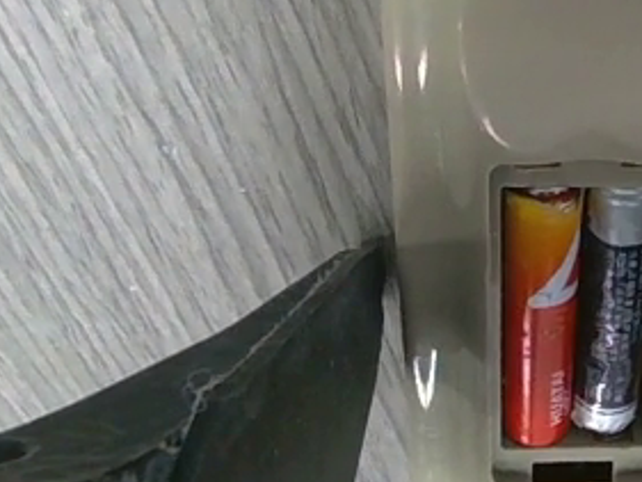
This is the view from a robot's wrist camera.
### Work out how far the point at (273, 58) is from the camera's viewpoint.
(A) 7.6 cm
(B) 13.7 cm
B

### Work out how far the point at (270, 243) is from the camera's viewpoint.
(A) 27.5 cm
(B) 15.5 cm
B

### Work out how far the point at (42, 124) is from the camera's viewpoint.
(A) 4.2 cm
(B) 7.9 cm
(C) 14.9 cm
C

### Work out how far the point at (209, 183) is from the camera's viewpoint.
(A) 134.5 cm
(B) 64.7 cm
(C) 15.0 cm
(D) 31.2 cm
C

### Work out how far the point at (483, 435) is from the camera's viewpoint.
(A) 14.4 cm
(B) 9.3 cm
A

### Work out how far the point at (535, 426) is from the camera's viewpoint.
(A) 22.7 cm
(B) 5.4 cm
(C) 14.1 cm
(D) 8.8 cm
C

